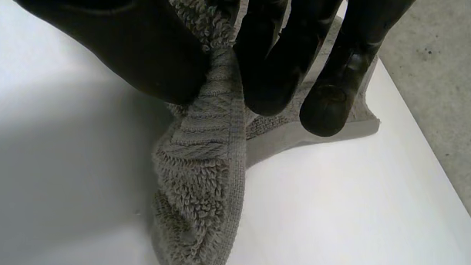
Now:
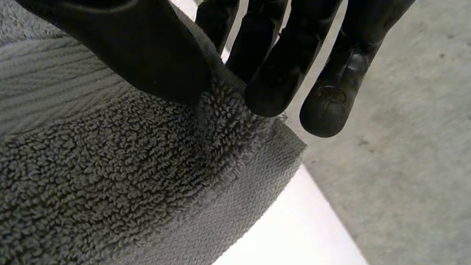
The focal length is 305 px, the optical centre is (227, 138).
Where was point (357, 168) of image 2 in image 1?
out of view
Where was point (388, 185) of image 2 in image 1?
out of view
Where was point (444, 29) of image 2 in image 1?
out of view
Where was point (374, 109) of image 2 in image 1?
out of view
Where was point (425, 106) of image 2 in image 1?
out of view
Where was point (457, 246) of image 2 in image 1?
out of view
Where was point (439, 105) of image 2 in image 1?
out of view
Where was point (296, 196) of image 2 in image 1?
[431, 182]
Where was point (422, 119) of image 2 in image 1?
out of view
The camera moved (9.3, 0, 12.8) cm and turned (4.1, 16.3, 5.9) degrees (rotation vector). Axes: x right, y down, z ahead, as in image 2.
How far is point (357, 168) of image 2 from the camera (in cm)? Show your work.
In image 1: out of view, so can't triangulate
Depth by eye ~ 50.7 cm
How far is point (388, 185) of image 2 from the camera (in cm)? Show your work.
In image 1: out of view, so can't triangulate
Depth by eye ~ 49.2 cm
